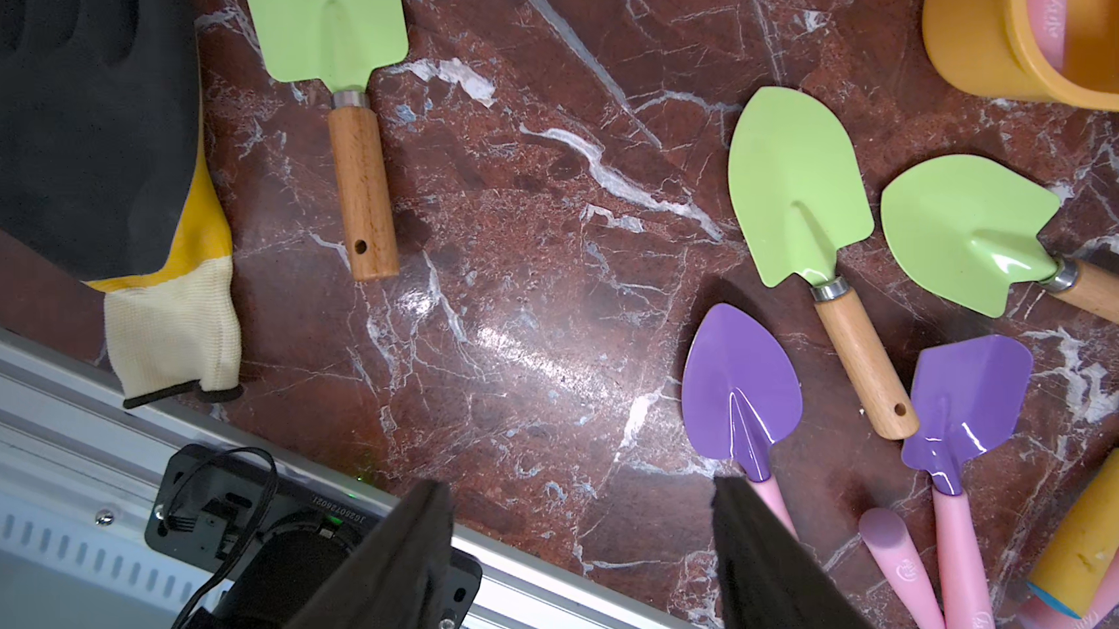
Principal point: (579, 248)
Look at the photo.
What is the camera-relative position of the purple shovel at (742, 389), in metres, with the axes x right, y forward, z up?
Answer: (0.097, 0.262, -0.077)
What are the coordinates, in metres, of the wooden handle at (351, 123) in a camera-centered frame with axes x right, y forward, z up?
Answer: (-0.111, 0.215, 0.058)
